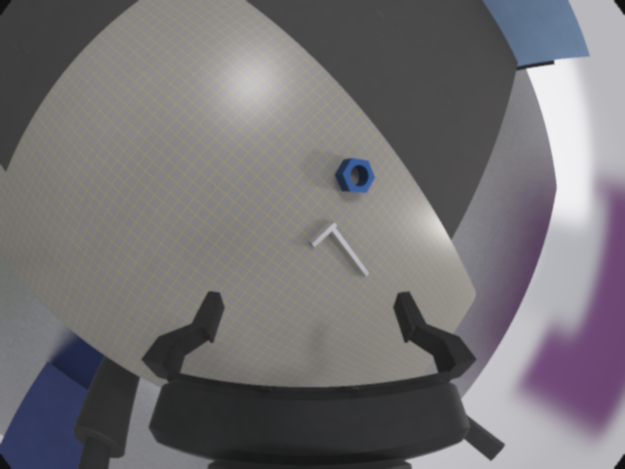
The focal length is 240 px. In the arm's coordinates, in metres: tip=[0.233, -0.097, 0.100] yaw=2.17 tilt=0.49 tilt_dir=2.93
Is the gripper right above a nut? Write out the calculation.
Nut: at (362, 172)
Spot straight below the gripper: (274, 259)
Gap right in the picture ~ 0.089 m
Gap up in the picture ~ 0.082 m
Picture right, in the arm's axes = (cos(yaw), sin(yaw)) = (cos(2.17), sin(2.17)) = (-0.564, 0.826)
Picture up, in the arm's axes = (-sin(yaw), cos(yaw)) = (-0.826, -0.564)
Move = gap right * picture right + gap up * picture up = 0.089 * (-0.564, 0.826) + 0.082 * (-0.826, -0.564) = (-0.118, 0.027) m
Goal = tip + move = (0.233, -0.097) + (-0.118, 0.027) = (0.115, -0.070) m
Length of the move = sqrt((-0.118)**2 + 0.027**2) = 0.121 m
Lined up (within 0.02 m)? 0.121 >= 0.02, so no
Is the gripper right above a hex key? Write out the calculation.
Hex key: at (342, 243)
Spot straight below the gripper: (274, 259)
Gap right in the picture ~ 0.067 m
Gap up in the picture ~ 0.011 m
Picture right, in the arm's axes = (cos(yaw), sin(yaw)) = (cos(2.17), sin(2.17)) = (-0.564, 0.826)
Picture up, in the arm's axes = (-sin(yaw), cos(yaw)) = (-0.826, -0.564)
Move = gap right * picture right + gap up * picture up = 0.067 * (-0.564, 0.826) + 0.011 * (-0.826, -0.564) = (-0.047, 0.049) m
Goal = tip + move = (0.233, -0.097) + (-0.047, 0.049) = (0.186, -0.048) m
Length of the move = sqrt((-0.047)**2 + 0.049**2) = 0.068 m
Lined up (within 0.02 m)? 0.068 >= 0.02, so no
